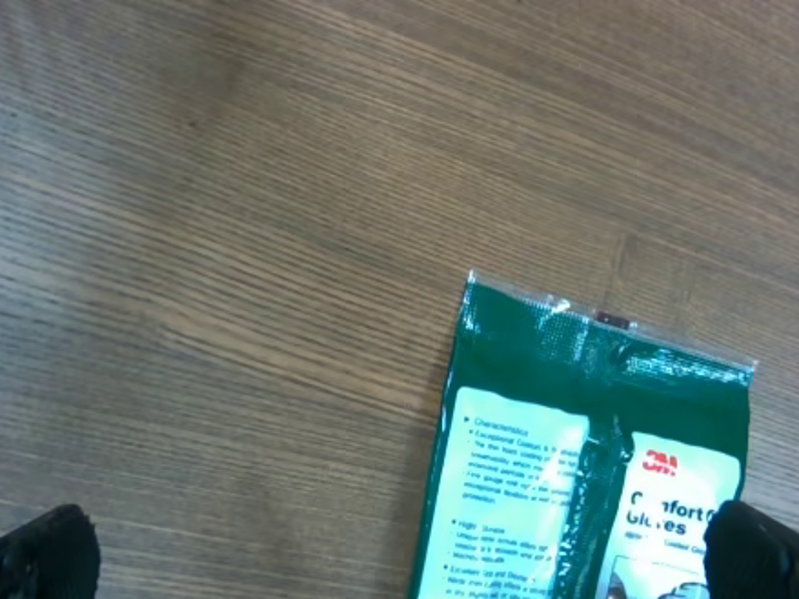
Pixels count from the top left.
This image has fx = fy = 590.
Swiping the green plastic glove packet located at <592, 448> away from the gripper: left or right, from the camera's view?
Right.
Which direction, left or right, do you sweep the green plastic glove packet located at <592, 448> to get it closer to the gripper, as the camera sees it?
Left.
